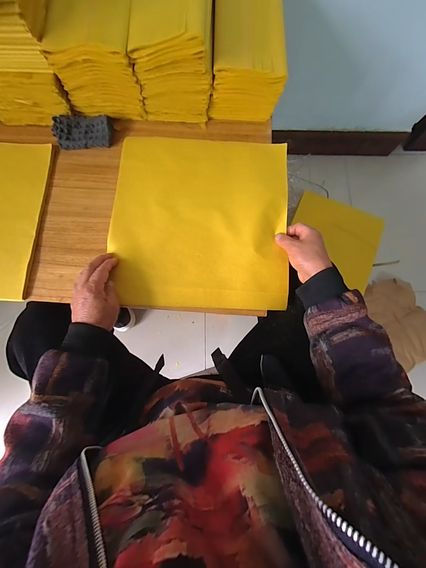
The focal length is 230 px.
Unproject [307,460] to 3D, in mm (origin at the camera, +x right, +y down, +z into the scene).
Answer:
(76, 143, 190)

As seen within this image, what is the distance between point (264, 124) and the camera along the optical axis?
0.471m

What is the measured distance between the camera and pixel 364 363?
291 mm

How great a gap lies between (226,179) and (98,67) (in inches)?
10.45

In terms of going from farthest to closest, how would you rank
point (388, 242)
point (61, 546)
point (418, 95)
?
point (388, 242)
point (418, 95)
point (61, 546)

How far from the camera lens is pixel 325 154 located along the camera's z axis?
3.212 ft

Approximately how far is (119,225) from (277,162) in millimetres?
313

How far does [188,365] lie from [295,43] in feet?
3.333

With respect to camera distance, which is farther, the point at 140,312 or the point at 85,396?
the point at 140,312

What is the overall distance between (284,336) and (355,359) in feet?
0.435

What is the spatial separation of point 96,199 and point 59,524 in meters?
0.444

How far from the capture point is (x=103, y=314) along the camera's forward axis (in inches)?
13.72

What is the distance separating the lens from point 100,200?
1.454ft

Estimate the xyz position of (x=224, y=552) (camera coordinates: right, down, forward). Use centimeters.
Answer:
(0.7, 17.7, 15.5)

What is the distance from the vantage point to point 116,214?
1.393ft

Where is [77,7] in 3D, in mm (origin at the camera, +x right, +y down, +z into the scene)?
(-215, -439, 372)

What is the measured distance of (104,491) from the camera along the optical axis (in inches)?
7.84

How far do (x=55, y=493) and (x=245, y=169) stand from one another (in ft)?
1.629

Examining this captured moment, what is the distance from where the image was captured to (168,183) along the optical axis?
43.7cm

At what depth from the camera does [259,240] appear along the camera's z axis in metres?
0.411

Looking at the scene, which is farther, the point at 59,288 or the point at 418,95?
the point at 418,95

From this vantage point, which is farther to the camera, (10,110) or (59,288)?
(10,110)

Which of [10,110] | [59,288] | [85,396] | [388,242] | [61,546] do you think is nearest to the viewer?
[61,546]
